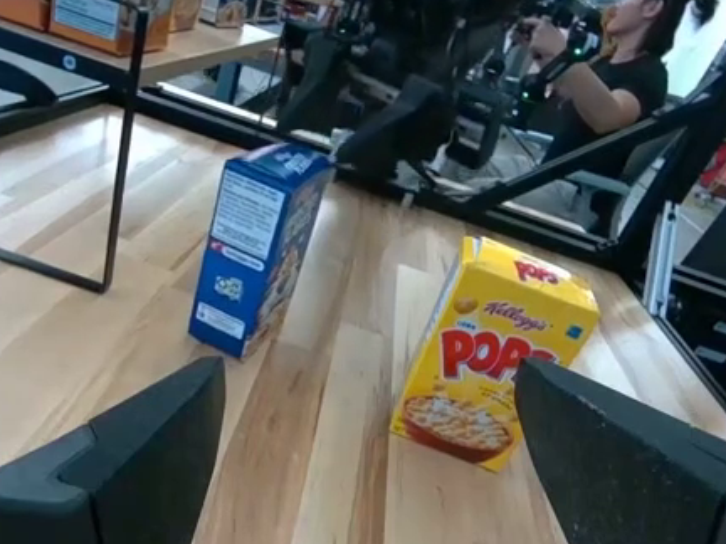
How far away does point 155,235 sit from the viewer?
0.45 metres

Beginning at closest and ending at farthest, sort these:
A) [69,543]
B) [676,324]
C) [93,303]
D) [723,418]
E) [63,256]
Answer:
[69,543] → [93,303] → [63,256] → [723,418] → [676,324]

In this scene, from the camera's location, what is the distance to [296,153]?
13.35 inches

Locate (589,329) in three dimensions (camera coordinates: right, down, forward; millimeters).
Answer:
(116, 30, 288)

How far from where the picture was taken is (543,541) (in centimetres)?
30.0

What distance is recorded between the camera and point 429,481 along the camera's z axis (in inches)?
12.20

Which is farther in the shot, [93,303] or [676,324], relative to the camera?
[676,324]

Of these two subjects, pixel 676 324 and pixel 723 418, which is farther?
pixel 676 324

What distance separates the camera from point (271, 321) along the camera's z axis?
379 millimetres

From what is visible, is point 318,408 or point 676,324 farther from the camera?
point 676,324

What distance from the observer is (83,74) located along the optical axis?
29.5cm

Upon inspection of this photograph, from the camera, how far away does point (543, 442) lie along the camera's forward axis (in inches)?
3.79

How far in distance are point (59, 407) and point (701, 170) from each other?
75.1 centimetres

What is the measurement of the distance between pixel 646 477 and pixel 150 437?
0.211 ft

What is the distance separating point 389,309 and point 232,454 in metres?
0.22

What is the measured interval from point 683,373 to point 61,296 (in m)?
0.56

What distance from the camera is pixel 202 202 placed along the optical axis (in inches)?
21.10

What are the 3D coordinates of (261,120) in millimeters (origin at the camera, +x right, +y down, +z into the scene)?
(-147, -218, 781)

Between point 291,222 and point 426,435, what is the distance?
0.15 meters

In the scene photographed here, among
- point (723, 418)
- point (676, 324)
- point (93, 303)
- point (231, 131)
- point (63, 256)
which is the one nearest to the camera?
point (93, 303)

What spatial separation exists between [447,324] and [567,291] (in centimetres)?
6.4

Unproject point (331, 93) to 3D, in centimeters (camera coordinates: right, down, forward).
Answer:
(-2.3, -13.0, 40.0)

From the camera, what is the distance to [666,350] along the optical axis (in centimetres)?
59.4
